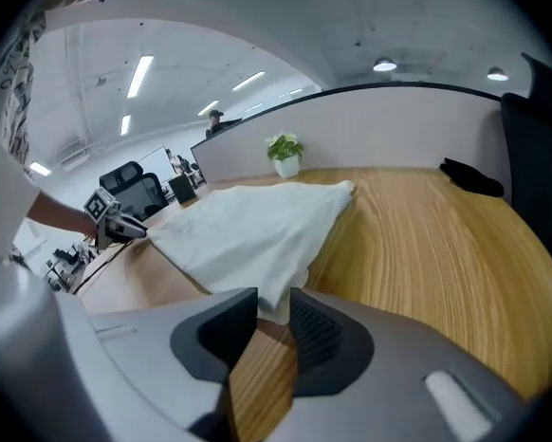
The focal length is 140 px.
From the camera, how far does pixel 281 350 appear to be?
0.092 meters

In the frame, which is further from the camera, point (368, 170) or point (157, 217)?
point (157, 217)

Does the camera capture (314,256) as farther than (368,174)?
No

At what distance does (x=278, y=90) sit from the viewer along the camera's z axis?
3.736 meters

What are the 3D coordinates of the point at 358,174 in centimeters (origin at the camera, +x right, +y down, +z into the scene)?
(22.6, -12.6, 35.4)

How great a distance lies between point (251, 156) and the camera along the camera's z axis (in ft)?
1.944

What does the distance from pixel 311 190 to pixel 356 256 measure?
0.200 meters

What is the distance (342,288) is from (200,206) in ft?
1.447

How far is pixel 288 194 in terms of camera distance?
1.028ft

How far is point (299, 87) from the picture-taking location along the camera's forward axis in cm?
351.8

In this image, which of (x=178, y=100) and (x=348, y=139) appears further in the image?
(x=178, y=100)

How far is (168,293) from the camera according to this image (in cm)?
15.2

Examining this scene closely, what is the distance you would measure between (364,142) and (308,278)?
43.7 centimetres

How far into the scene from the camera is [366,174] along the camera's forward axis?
342mm

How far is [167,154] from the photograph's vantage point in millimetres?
3101

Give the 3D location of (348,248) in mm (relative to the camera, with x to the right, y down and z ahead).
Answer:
(89, 34, 164)

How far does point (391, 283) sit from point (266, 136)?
570 mm

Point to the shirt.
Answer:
(255, 233)
